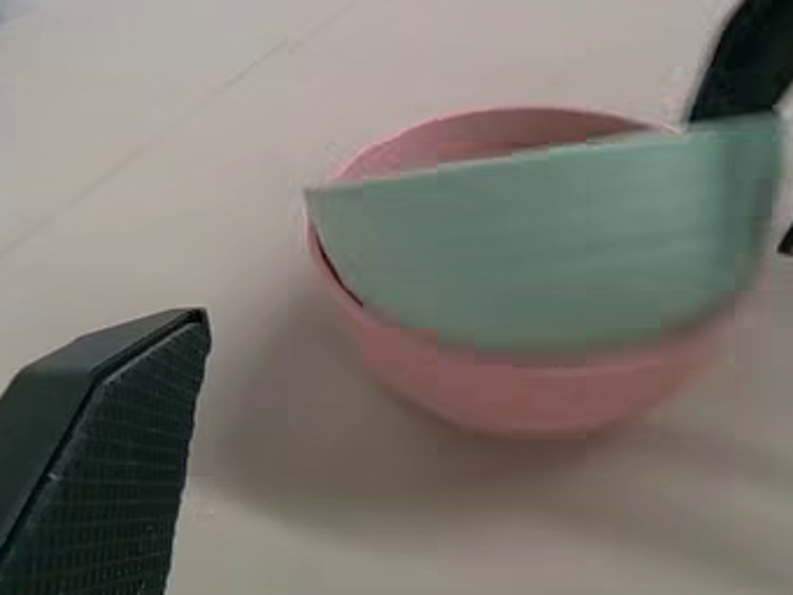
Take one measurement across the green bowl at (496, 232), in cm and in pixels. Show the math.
True span ≈ 11.6 cm
Endpoints: (317, 232), (766, 232)
Span in the image = 766 - 317 = 449 px
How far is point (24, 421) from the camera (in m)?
0.072
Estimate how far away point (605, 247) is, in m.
0.218
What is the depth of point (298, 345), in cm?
31.1
